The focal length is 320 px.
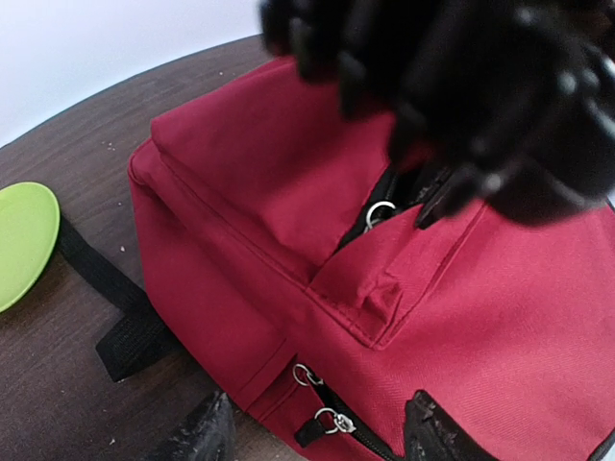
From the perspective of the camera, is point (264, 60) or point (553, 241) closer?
point (553, 241)

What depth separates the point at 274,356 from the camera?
0.520 feet

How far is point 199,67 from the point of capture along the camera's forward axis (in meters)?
0.429

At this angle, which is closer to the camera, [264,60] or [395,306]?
[395,306]

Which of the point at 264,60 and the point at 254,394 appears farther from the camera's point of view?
the point at 264,60

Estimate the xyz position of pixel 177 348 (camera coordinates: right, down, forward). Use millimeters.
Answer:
(-100, 78, 211)

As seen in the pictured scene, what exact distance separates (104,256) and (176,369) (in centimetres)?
11.7

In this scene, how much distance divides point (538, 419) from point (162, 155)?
254 millimetres

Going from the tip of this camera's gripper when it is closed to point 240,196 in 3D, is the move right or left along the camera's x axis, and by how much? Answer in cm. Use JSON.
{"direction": "left", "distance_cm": 3.6}

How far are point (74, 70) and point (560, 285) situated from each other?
59.4 centimetres

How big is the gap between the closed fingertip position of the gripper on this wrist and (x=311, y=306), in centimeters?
4.8

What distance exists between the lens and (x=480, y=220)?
0.563ft

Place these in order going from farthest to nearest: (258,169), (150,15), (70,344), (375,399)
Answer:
1. (150,15)
2. (70,344)
3. (258,169)
4. (375,399)

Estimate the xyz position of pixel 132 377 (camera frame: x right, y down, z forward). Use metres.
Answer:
(-0.133, 0.100, 0.194)

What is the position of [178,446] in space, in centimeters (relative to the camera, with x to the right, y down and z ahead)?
(-3.2, 4.8, 6.0)

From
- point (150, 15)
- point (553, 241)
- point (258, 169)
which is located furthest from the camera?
point (150, 15)

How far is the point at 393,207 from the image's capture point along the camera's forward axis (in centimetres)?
12.4

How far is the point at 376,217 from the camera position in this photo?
12.5cm

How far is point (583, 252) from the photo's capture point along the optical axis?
16.6cm

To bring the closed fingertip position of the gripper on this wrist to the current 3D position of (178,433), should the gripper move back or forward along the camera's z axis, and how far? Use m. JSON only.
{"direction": "back", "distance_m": 0.028}

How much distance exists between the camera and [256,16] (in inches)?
20.02

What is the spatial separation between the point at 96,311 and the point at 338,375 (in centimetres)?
20.3

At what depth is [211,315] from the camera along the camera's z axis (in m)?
0.177

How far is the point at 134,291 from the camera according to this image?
0.227 metres

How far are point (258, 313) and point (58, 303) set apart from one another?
192mm

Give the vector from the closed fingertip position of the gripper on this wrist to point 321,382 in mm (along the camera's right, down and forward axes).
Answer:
(2, 14, 49)

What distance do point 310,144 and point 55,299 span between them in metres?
0.249
